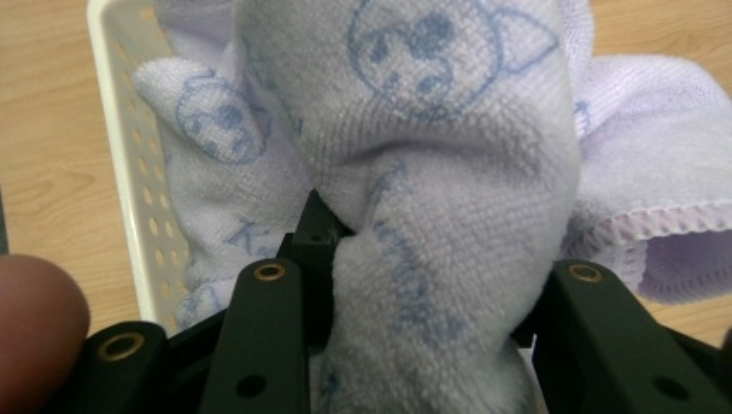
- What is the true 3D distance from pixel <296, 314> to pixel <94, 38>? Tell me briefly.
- Somewhere around 18.5 centimetres.
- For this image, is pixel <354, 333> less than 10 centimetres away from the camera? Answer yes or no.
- yes
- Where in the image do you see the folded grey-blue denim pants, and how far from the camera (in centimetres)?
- The camera can't see the folded grey-blue denim pants from here.
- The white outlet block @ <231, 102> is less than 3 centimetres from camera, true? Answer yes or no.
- This image doesn't seem to have a white outlet block in it.
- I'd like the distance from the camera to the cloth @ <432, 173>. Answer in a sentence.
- It's 6.6 centimetres away.
